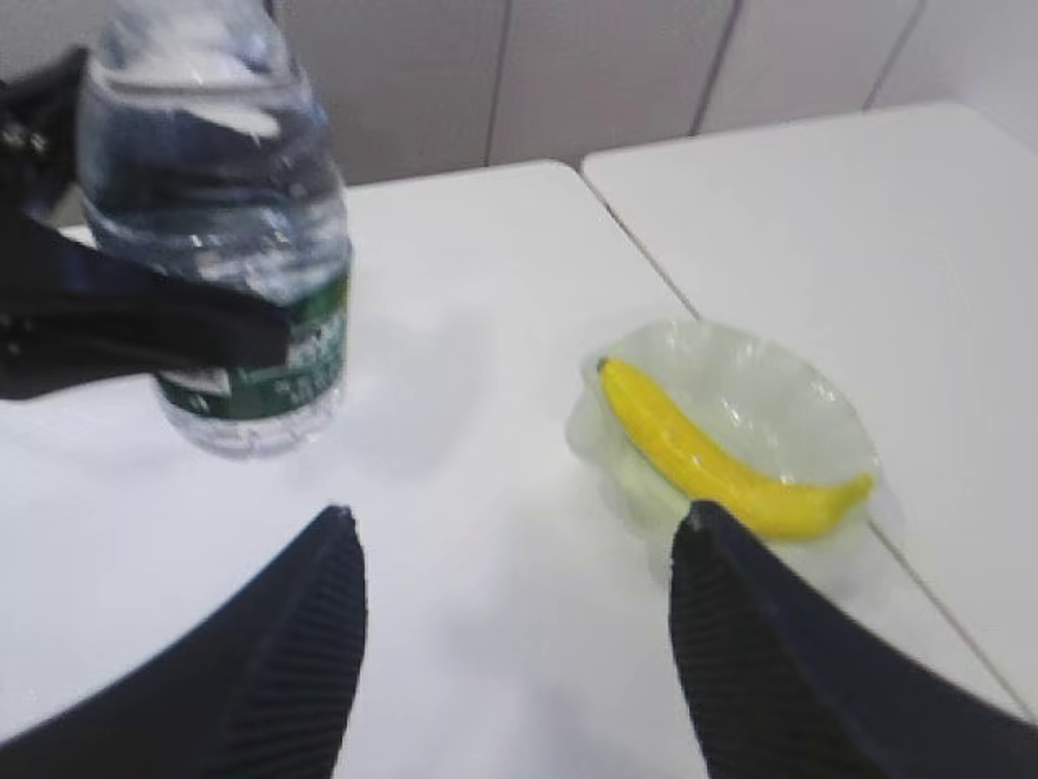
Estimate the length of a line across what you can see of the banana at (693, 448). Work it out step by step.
Actual size ~ 16.4 cm
Edges: (613, 412), (840, 515)
Size in the image = sqrt((840 - 613)**2 + (515 - 412)**2) = 249 px
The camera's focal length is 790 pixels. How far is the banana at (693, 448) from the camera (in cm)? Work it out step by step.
Distance from the camera = focal length * actual size / size in the image = 790 * 16.4 / 249 = 52.0 cm
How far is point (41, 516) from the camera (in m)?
0.511
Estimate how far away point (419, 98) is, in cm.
141.3
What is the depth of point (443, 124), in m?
1.483
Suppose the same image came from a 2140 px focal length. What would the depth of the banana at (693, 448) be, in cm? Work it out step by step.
Distance from the camera = focal length * actual size / size in the image = 2140 * 16.4 / 249 = 140.9 cm
